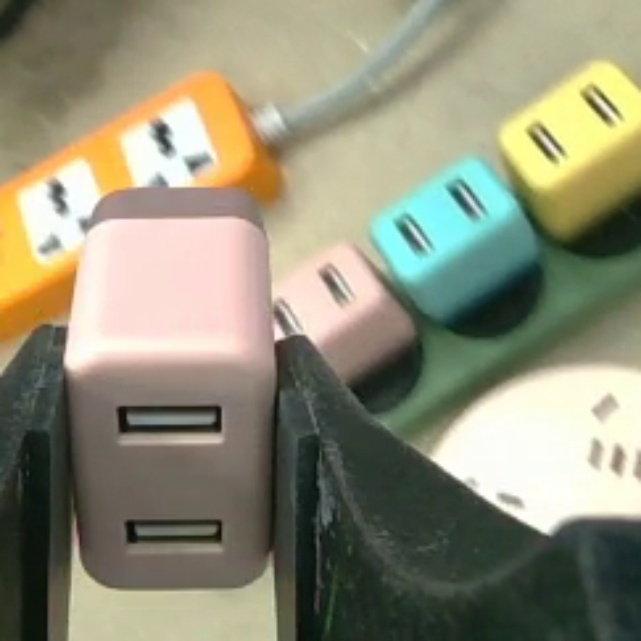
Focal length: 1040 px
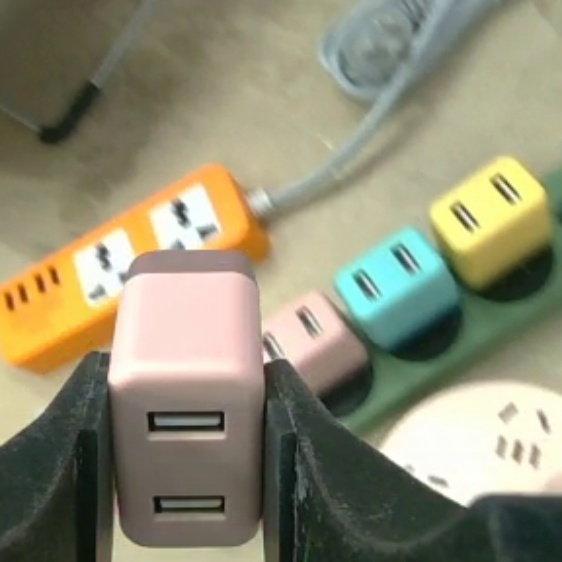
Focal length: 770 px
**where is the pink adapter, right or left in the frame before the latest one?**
Left.

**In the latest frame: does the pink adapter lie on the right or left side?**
Left.

